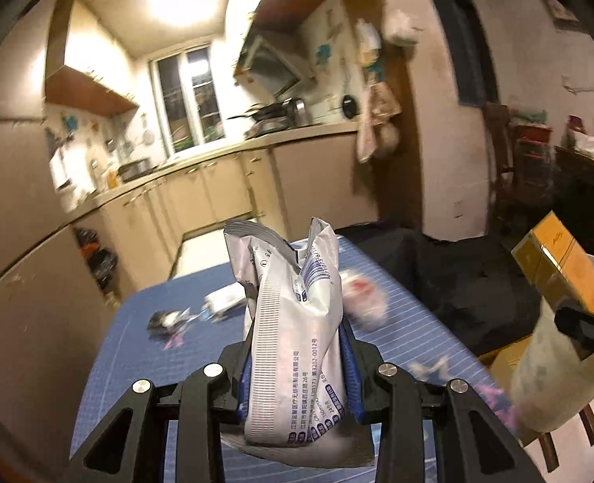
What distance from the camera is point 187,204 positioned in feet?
7.903

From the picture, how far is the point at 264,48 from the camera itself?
4.435 feet

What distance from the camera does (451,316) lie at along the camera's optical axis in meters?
0.715

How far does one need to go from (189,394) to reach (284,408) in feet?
0.103

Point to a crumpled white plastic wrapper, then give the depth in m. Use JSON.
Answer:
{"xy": [292, 326], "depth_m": 0.089}

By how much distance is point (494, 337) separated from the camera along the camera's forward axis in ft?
1.819

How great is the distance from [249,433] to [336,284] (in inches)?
2.96

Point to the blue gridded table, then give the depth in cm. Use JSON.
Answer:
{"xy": [420, 334], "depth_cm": 28.1}

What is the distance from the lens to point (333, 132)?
1054 millimetres

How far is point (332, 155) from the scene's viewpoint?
1.106 m

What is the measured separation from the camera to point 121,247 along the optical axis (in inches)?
38.30

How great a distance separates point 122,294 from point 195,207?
1600 mm

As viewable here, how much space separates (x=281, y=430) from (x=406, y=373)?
0.153 feet

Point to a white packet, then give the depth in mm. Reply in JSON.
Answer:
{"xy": [224, 300], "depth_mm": 415}

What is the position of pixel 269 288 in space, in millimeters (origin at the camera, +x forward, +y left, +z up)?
(105, 12, -20)

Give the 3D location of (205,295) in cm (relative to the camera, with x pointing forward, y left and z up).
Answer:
(47.0, 18.9, -10.9)

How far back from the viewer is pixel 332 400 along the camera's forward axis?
76 millimetres

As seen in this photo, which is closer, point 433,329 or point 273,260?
point 273,260

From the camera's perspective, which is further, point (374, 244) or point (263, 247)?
point (374, 244)

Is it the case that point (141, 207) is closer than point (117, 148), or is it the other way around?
point (141, 207)
